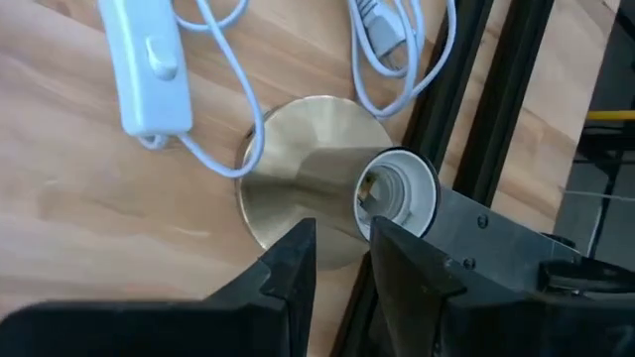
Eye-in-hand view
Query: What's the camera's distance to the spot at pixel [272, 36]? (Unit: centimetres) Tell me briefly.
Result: Approximately 18.2 cm.
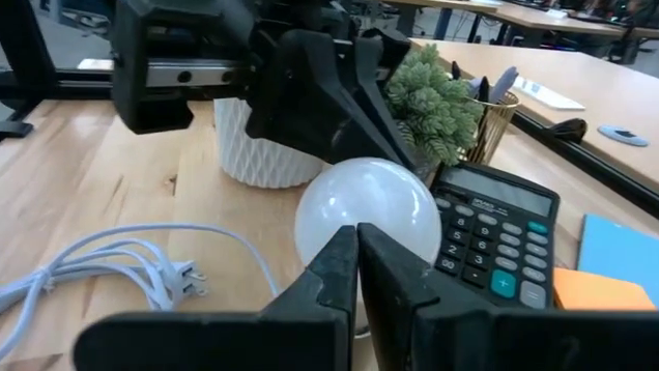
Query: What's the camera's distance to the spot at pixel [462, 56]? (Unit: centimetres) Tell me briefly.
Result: Approximately 90.4 cm.
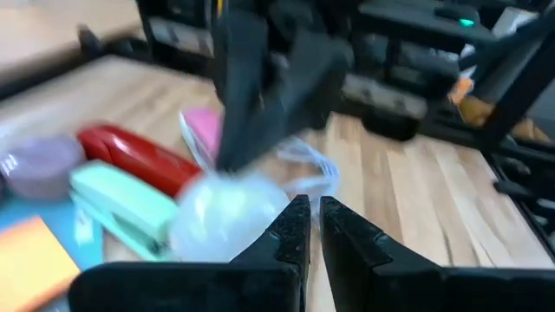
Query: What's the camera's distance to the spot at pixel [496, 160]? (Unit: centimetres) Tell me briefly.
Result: Approximately 51.0 cm.
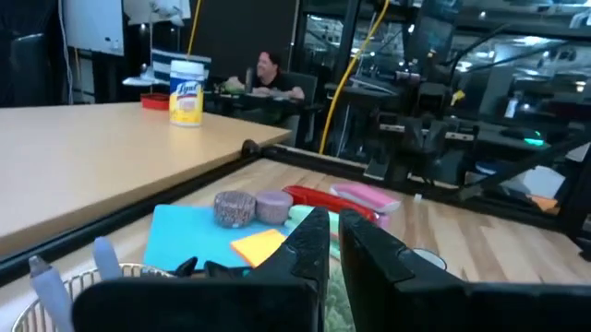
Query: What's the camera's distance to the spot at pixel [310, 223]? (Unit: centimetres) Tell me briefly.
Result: Approximately 9.0 cm.
